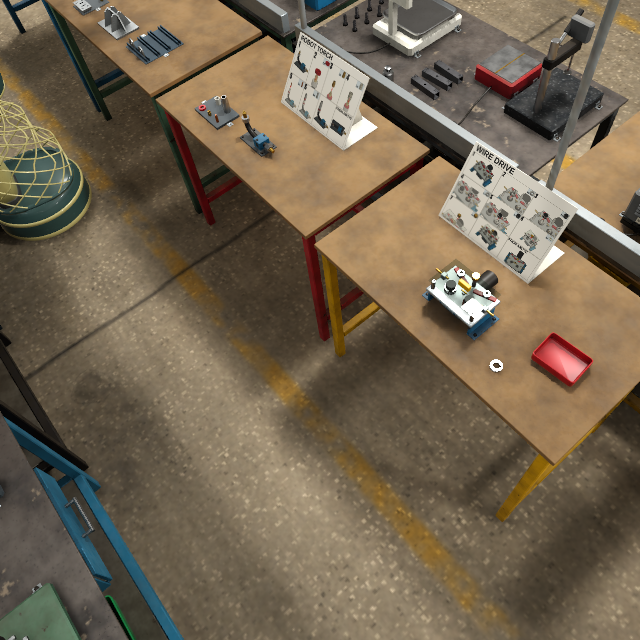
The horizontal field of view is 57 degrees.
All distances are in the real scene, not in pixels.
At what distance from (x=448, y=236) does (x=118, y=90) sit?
118.86 inches

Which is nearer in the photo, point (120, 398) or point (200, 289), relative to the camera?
point (120, 398)

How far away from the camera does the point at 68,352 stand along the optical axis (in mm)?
3060

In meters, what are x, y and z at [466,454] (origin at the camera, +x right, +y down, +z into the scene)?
(0.645, 0.592, 2.607)

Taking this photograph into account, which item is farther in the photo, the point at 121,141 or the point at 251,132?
the point at 121,141

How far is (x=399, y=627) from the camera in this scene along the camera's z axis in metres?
2.28

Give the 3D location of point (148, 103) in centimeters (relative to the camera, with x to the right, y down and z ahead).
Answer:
(-116.8, -147.4, 403.4)

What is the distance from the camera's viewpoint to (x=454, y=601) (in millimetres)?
2314

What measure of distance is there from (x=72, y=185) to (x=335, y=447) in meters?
2.15

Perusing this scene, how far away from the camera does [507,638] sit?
223.4 cm

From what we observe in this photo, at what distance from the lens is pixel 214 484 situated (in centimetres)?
263.6

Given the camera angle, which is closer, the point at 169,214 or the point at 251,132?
the point at 251,132

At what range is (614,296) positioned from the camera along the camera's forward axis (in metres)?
1.97

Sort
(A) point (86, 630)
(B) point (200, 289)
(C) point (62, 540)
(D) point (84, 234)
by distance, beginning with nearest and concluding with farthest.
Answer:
1. (A) point (86, 630)
2. (C) point (62, 540)
3. (B) point (200, 289)
4. (D) point (84, 234)

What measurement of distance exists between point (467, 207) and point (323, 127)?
742 millimetres

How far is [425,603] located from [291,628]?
53.3 cm

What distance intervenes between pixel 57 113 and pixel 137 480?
8.964 ft

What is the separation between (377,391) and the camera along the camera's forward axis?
2.80 m

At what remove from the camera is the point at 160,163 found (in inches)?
146.53

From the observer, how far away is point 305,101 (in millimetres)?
2503

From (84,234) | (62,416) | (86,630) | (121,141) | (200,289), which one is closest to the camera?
(86,630)

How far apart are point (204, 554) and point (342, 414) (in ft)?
2.77

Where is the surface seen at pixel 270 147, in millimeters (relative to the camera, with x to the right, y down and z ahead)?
(-202, -705, 2422)
